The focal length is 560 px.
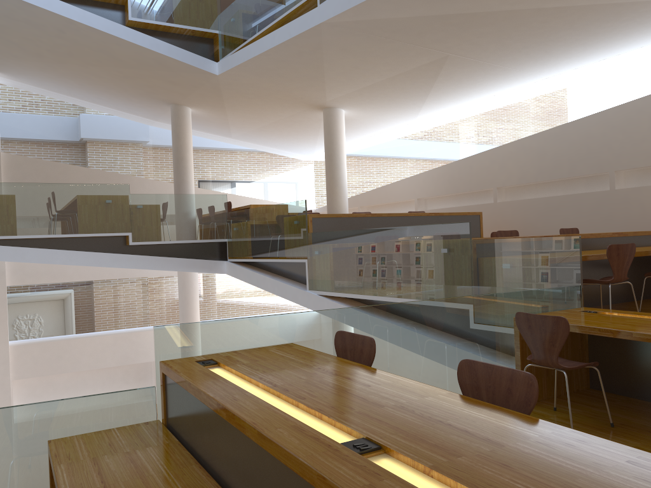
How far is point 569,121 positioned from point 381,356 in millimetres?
6678

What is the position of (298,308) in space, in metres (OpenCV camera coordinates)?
(-0.75, 1.78, 15.58)

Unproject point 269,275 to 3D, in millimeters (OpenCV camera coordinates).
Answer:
(-849, 481, 8609)

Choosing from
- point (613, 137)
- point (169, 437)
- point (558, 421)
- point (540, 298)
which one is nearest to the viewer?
point (169, 437)

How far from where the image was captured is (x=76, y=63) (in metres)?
10.4

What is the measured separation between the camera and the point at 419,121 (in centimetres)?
1165

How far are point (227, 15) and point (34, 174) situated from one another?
5943 millimetres

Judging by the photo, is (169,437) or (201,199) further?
(201,199)

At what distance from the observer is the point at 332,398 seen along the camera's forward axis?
2072 mm

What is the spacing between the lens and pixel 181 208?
9309mm

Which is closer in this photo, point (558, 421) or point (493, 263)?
point (558, 421)

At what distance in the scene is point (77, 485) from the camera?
7.05 ft

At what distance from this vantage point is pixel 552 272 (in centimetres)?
451

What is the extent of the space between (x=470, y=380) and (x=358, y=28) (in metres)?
5.93

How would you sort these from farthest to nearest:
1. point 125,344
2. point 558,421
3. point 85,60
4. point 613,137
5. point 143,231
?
1. point 125,344
2. point 85,60
3. point 143,231
4. point 613,137
5. point 558,421

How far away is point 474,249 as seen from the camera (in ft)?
17.0

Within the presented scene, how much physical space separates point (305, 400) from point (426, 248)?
3.84m

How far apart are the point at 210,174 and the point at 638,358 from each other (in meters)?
12.0

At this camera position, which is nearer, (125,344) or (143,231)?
(143,231)

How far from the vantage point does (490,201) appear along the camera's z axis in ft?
33.7

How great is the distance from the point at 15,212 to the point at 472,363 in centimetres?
785

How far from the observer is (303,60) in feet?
27.9

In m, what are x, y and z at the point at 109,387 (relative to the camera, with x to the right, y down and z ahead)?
(-5.11, 3.38, 13.30)
